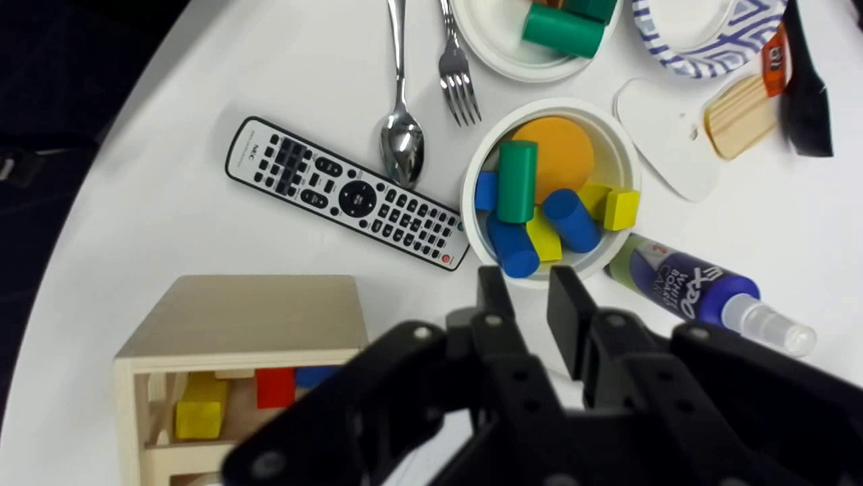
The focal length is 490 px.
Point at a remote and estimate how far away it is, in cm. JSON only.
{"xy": [277, 163], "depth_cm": 37.8}
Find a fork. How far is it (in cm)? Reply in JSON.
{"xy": [456, 83], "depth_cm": 40.7}
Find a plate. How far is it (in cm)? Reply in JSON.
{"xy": [705, 36], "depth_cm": 44.7}
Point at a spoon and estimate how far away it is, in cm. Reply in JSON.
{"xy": [402, 142], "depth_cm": 39.5}
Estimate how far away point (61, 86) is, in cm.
107.7
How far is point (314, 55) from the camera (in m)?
0.383
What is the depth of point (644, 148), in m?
0.465
